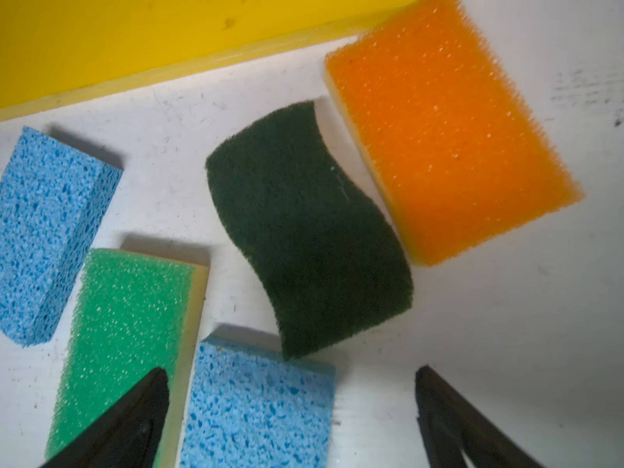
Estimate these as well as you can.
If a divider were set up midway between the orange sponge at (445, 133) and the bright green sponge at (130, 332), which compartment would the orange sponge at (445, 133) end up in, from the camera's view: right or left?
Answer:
Right.
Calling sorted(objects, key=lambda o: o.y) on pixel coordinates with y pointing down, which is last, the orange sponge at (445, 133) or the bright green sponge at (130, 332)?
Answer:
The bright green sponge.
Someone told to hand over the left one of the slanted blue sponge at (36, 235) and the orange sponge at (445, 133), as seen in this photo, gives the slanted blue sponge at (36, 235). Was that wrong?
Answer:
No.
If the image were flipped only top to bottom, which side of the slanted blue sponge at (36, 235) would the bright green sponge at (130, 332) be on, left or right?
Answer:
Right.
